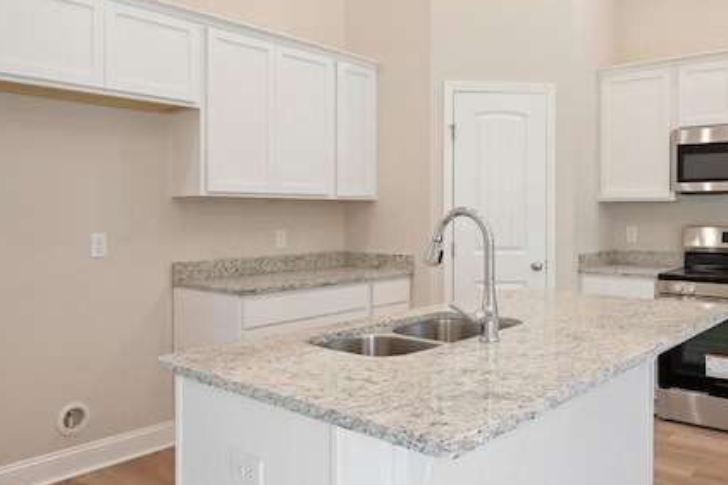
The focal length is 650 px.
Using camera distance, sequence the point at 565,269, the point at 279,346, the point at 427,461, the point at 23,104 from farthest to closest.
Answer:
the point at 565,269
the point at 23,104
the point at 279,346
the point at 427,461

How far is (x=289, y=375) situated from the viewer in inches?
60.6

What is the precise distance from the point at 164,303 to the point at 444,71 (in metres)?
2.26

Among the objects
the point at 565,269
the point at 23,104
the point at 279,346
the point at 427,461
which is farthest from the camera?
the point at 565,269

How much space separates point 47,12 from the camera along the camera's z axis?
2927mm

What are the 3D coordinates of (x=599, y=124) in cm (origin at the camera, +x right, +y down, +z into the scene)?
(170, -85, 449)

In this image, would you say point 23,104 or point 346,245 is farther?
point 346,245

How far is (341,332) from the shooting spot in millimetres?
2026

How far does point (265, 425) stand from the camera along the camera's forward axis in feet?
5.00

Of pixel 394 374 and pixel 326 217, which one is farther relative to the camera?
pixel 326 217

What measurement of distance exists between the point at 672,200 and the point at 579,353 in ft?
9.85

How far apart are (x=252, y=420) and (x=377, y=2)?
3.62 metres

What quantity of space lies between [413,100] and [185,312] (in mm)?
1976

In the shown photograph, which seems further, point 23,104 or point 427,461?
point 23,104

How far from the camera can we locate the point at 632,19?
4.65 m

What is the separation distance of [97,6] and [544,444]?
8.83ft

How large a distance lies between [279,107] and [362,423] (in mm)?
2949

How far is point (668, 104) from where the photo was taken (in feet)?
13.5

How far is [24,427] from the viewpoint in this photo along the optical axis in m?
3.25

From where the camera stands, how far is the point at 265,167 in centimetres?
385

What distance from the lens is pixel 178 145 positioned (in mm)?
3685

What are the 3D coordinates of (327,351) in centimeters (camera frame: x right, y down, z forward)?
(-9, 29, 177)

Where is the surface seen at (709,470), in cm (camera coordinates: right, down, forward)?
(172, 114, 312)
